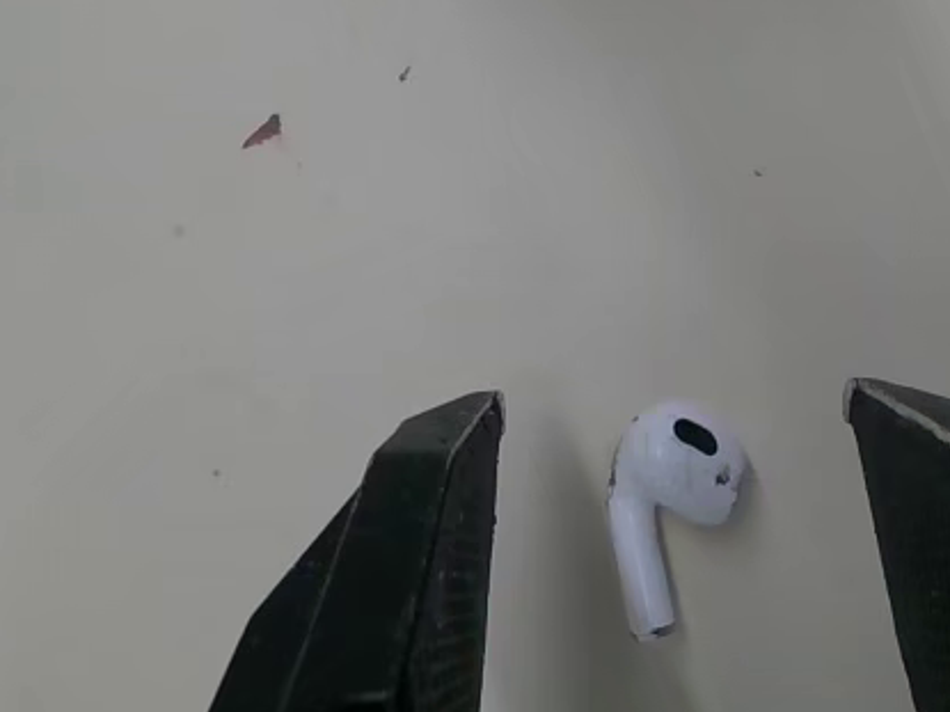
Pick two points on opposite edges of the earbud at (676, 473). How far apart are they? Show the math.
Actual size ≈ 2.3 cm
Endpoints: (621, 581), (707, 414)
Apparent size = √((707 - 621)² + (581 - 414)²) = 188 px
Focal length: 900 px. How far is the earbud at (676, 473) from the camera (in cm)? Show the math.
Depth = focal length × actual size / apparent size = 900 × 2.3 / 188 = 11.0 cm
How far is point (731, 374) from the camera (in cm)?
11.7
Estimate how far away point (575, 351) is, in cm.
11.9
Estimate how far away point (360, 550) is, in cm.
6.8
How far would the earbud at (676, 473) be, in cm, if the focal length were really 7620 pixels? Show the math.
Depth = focal length × actual size / apparent size = 7620 × 2.3 / 188 = 93.2 cm
